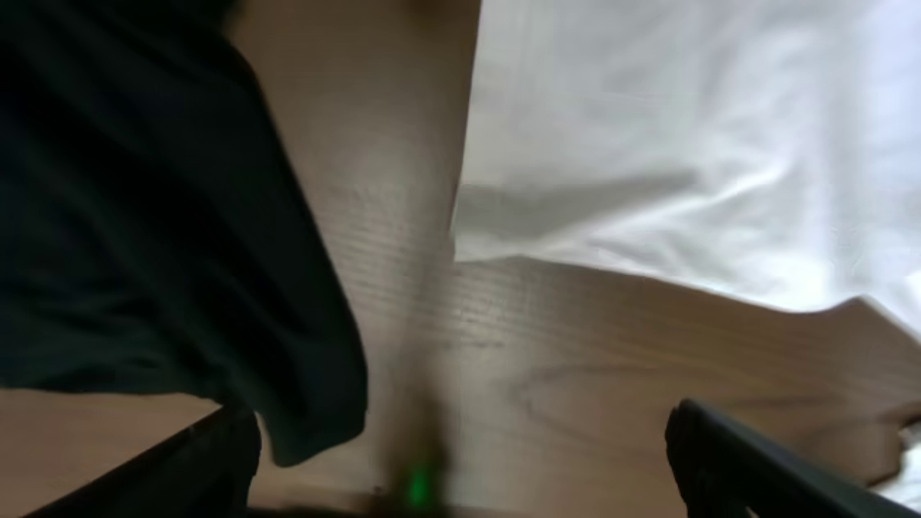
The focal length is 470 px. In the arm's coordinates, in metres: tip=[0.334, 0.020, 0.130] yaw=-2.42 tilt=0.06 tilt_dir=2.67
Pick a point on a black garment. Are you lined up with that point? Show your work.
Black garment: pixel (170, 294)
Going straight down, the gripper lands at: (456, 182)
Offset right in the picture ≈ -0.133 m
Offset up in the picture ≈ -0.045 m
Picture right, in the arm's axes = (cos(yaw), sin(yaw)) = (cos(-2.42), sin(-2.42)) = (-0.751, -0.661)
Picture up, in the arm's axes = (-sin(yaw), cos(yaw)) = (0.661, -0.751)
Move = offset right × picture right + offset up × picture up = -0.133 × (-0.751, -0.661) + (-0.045) × (0.661, -0.751) = (0.070, 0.122) m
New position = tip + move = (0.334, 0.020) + (0.070, 0.122) = (0.404, 0.142) m
Distance to move = √(0.070² + 0.122²) = 0.141 m
Lined up (within 0.02 m)? 0.141 ≥ 0.02, so no
